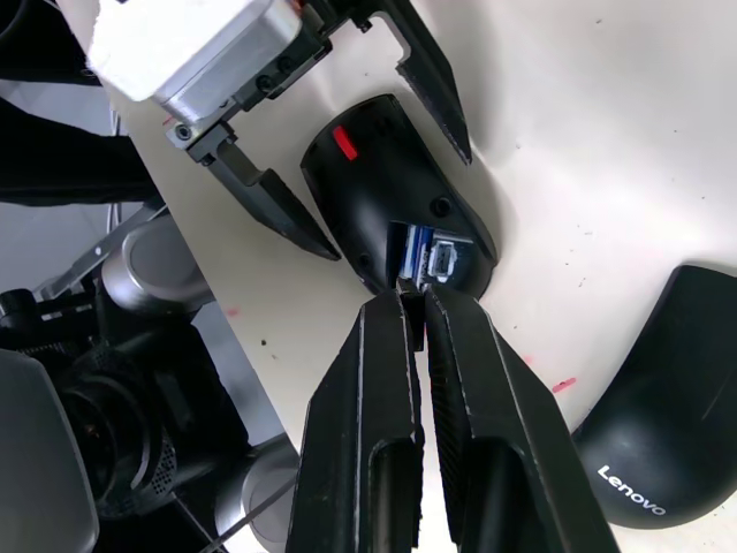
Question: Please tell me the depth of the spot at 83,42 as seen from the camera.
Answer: 281 millimetres

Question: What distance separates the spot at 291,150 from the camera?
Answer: 232 millimetres

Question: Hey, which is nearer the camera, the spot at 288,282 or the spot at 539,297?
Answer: the spot at 539,297

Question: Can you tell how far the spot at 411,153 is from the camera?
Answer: 190 millimetres

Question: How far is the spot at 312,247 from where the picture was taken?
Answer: 214 millimetres

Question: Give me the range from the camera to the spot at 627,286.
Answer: 186 millimetres

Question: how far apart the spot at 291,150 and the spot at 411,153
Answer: 72 millimetres

